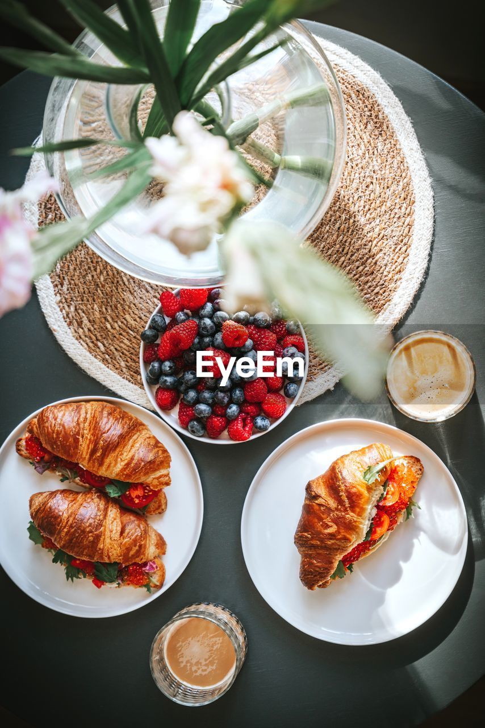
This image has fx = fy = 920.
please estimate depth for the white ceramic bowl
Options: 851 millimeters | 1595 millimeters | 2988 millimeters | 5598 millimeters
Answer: 851 millimeters
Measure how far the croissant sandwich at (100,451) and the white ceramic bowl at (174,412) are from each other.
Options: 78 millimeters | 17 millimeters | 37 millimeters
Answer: 78 millimeters
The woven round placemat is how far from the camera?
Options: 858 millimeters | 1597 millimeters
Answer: 858 millimeters
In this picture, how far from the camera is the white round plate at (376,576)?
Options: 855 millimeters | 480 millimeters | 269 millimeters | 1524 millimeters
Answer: 855 millimeters
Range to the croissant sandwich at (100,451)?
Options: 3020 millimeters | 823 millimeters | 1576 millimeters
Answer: 823 millimeters
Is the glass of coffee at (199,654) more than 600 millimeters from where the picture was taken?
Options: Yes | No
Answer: Yes
